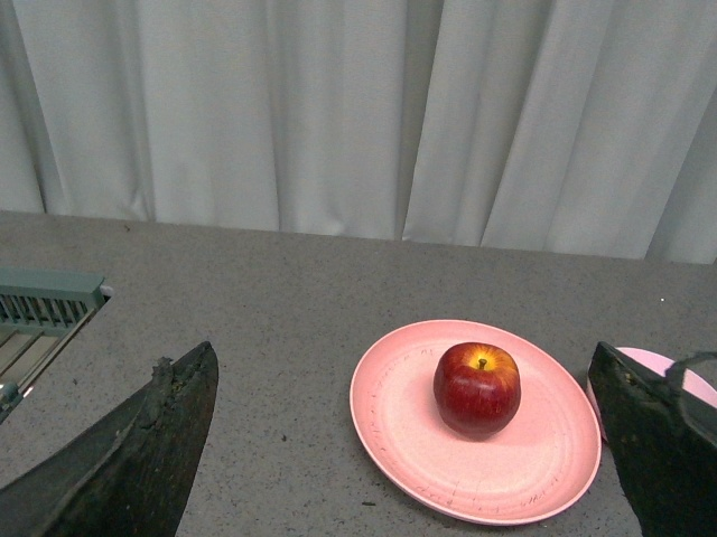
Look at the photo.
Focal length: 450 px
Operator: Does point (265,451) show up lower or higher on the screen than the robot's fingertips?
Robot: Lower
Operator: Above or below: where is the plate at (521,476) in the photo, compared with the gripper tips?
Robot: Below
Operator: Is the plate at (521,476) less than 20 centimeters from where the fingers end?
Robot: No
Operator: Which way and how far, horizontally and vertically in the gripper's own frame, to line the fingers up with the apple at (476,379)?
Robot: Right 9.1 centimeters; down 19.9 centimeters
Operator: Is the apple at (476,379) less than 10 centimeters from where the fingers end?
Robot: No
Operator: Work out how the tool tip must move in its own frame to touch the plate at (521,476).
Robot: Right 13.1 centimeters; down 27.4 centimeters; forward 16.5 centimeters
